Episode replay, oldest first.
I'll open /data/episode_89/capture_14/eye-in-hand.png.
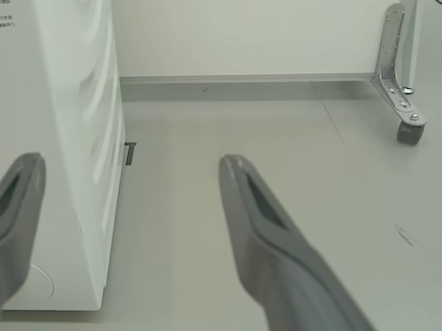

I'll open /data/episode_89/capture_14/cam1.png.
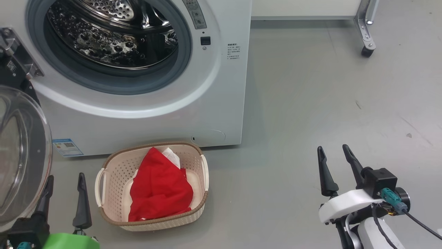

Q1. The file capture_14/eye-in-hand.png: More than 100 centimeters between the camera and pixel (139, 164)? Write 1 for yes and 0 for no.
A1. 0

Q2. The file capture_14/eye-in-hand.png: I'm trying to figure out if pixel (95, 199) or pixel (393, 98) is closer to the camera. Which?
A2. pixel (95, 199)

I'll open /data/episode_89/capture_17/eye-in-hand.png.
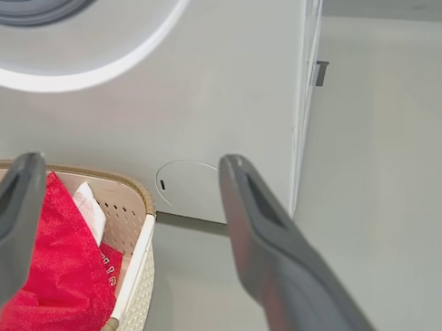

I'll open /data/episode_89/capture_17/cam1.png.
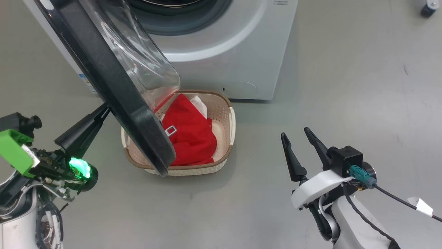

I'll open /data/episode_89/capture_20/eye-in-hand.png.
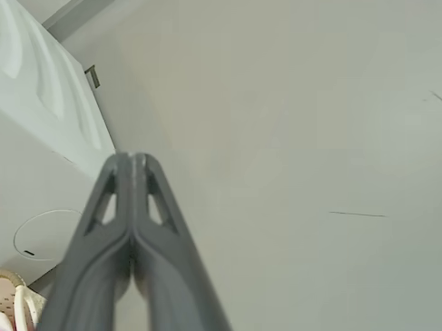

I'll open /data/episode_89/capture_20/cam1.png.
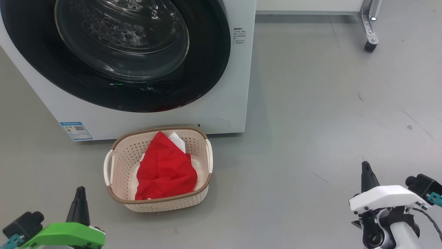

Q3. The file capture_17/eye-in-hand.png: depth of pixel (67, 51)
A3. 43.7 centimeters

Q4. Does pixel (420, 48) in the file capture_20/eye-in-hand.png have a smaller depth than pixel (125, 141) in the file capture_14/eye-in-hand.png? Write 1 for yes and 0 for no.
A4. 1

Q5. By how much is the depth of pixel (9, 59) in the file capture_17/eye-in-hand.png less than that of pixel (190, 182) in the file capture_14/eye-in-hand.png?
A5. 35.4 centimeters

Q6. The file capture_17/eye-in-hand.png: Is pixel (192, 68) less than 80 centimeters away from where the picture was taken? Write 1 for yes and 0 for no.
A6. 1

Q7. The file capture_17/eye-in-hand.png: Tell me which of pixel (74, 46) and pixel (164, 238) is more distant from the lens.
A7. pixel (164, 238)

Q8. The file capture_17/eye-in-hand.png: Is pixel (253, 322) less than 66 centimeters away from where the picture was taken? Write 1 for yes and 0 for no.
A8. 1

